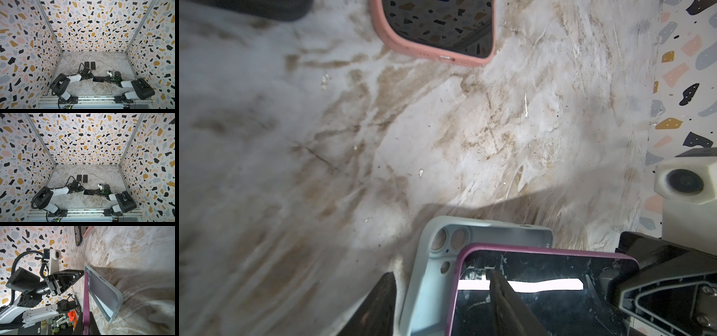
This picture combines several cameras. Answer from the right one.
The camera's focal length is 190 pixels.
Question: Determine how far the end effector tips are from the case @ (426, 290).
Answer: 3.1 centimeters

